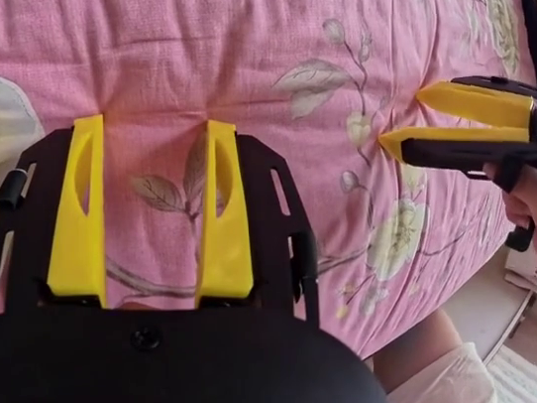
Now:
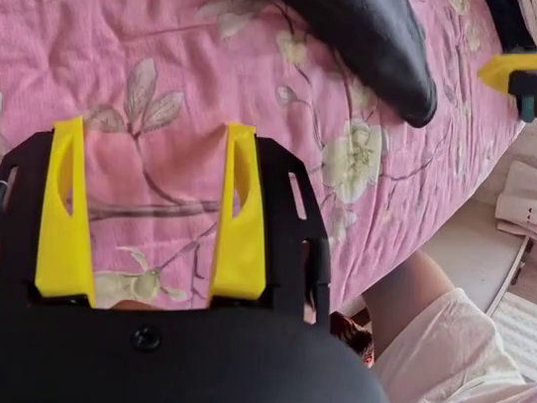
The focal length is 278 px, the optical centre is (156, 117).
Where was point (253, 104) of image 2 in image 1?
[318, 193]
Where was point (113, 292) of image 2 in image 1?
hidden
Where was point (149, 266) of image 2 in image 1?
hidden
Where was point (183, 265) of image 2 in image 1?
hidden
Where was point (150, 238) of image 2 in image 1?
hidden
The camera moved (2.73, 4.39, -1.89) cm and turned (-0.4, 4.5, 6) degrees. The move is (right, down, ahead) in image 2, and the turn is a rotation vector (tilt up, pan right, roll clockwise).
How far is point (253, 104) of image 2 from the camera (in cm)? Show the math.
Same point in image 1: (318, 193)
Lens distortion: too large to triangulate
Depth by eye: about 18.1 cm
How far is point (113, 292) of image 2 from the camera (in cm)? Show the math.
Same point in image 1: hidden, so can't triangulate
Depth by eye: about 16.5 cm
